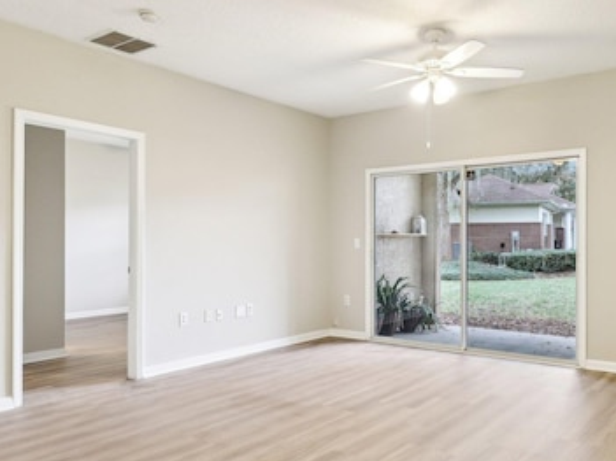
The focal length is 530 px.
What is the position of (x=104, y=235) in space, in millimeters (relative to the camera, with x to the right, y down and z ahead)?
(-3367, 94, 9528)

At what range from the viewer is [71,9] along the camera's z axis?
12.9 ft

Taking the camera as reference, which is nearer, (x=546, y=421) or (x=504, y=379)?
(x=546, y=421)

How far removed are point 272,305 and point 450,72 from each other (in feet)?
11.0

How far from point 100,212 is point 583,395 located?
8073 millimetres

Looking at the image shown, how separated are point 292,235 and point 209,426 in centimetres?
312

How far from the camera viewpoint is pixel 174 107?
17.3ft

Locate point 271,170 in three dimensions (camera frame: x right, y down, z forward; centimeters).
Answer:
(-39, -68, 618)

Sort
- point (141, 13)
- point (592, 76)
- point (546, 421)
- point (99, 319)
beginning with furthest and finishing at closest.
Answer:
1. point (99, 319)
2. point (592, 76)
3. point (141, 13)
4. point (546, 421)

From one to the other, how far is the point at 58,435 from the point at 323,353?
2.80 metres

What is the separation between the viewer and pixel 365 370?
16.2 feet

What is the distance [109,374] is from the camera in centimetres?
520

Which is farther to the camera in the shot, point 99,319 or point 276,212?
point 99,319

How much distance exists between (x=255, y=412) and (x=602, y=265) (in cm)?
336

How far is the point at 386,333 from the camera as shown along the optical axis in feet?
21.2

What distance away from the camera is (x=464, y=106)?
561 cm

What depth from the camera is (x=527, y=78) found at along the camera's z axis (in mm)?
4991

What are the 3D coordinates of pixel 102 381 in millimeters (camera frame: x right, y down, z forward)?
(-1764, 1327, 4940)

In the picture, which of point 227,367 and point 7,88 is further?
point 227,367

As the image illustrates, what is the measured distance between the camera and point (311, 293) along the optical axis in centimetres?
664

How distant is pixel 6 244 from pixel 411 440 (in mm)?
3217

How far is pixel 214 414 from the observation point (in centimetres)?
383

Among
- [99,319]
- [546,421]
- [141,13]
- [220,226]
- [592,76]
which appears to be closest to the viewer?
[546,421]
